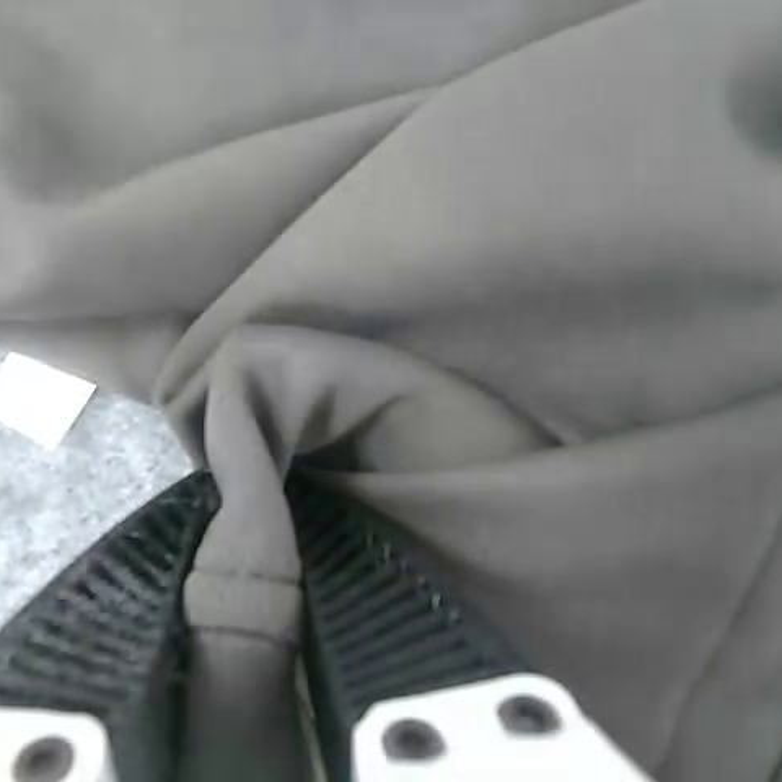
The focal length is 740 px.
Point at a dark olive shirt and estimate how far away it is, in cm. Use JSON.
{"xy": [470, 245], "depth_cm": 13.1}
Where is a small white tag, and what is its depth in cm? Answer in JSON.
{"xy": [36, 399], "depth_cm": 12.4}
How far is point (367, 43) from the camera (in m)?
0.132
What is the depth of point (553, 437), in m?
0.146
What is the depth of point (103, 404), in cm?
12.6
